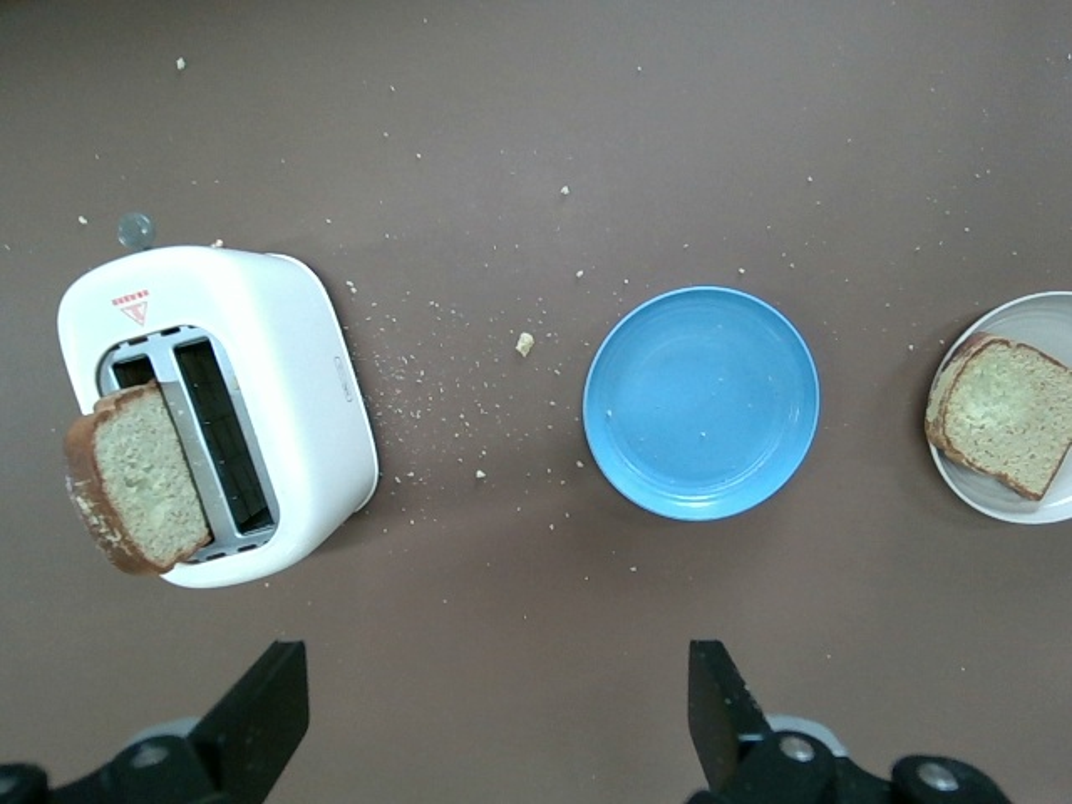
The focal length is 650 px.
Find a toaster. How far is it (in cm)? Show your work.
Position in the image: (237, 334)
Opposite edges: (165, 248), (284, 566)
Size in the image = √((284 - 165)² + (566 - 248)²) = 340 px
Actual size ≈ 21.4 cm
Distance = focal length × actual size / size in the image = 650 × 21.4 / 340 = 40.9 cm
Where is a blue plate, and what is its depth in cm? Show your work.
Position in the image: (700, 389)
Opposite edges: (583, 403), (818, 403)
Size in the image = 818 - 583 = 235 px
Actual size ≈ 19.7 cm
Distance = focal length × actual size / size in the image = 650 × 19.7 / 235 = 54.5 cm
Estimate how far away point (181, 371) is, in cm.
40.8
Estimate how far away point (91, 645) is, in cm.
60.7
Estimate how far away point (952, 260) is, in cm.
54.4
